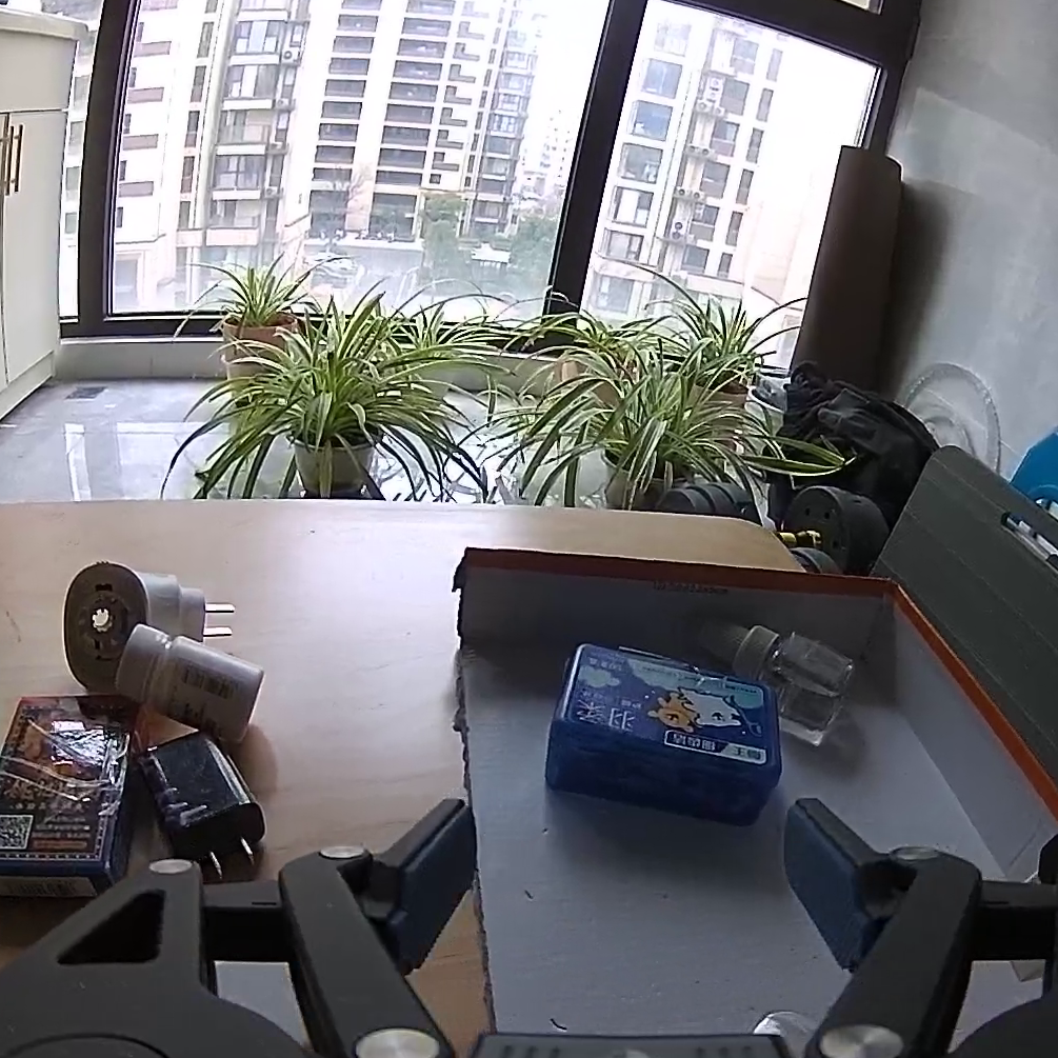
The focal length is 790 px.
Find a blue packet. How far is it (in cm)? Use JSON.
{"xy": [663, 749], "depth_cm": 28.3}
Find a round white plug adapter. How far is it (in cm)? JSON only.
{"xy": [111, 606], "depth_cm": 26.2}
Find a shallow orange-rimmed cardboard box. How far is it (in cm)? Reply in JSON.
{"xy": [953, 675], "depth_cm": 35.0}
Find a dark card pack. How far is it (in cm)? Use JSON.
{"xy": [58, 812], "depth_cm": 20.9}
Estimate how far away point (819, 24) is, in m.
1.43
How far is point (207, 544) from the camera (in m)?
0.39
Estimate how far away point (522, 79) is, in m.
1.45
